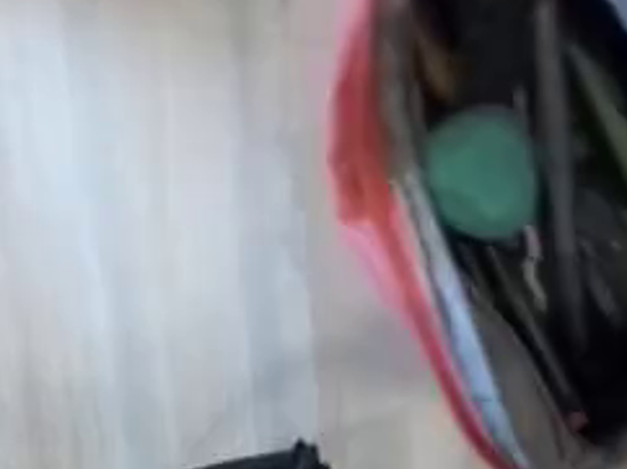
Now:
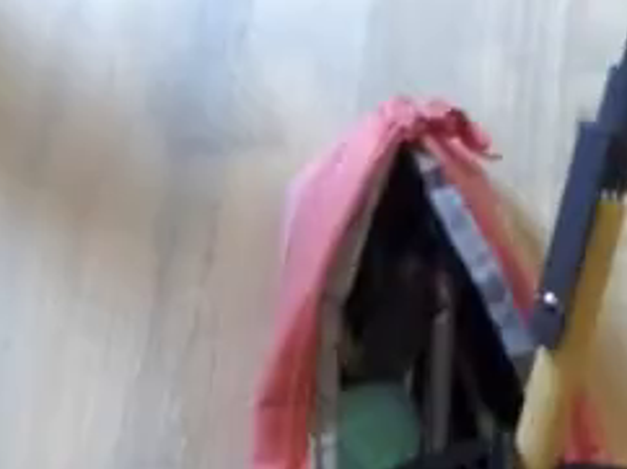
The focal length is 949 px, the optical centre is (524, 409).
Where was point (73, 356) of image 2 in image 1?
[173, 147]
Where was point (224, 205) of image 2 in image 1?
out of view
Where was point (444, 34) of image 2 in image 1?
out of view
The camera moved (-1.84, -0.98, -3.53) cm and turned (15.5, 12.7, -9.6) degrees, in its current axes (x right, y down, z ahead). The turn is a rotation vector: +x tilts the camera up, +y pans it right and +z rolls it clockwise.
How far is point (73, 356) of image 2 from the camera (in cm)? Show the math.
In image 1: (173, 147)
Lens distortion: small
With the camera's turn undone = (173, 147) rotated by (-15.5, -12.7, 9.6) degrees = (-35, 321)
Disparity in x = -35 - 73 = -108 px
Pixels from centre = -35 - 524 = -559 px
Depth = (focal length * move right - pixels from centre * move ahead) / disparity = (949 * (-1.84) - (-559) * (-3.53)) / (-108) = (-1746.16 - 1973.27) / (-108) = -3719.43 / (-108) = 34.4 cm
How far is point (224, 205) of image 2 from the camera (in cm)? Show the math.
In image 1: out of view, so can't triangulate
Depth ≈ 36.5 cm
